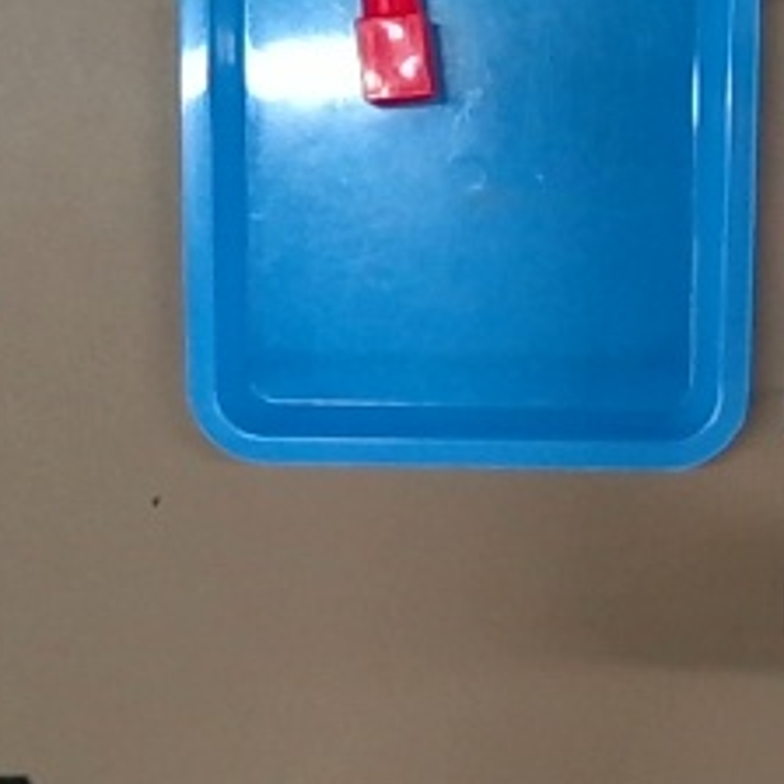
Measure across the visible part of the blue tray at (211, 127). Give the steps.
Real span ≈ 26.6 cm
Edges: (183, 103), (757, 103)
Apparent span = 757 - 183 = 574 px
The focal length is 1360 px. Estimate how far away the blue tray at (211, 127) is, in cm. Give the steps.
Distance = focal length * real span / apparent span = 1360 * 26.6 / 574 = 63.0 cm
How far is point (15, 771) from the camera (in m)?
0.698
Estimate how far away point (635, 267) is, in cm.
65.6
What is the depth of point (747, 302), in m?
0.636
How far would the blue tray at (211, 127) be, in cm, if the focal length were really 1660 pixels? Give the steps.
Distance = focal length * real span / apparent span = 1660 * 26.6 / 574 = 76.9 cm
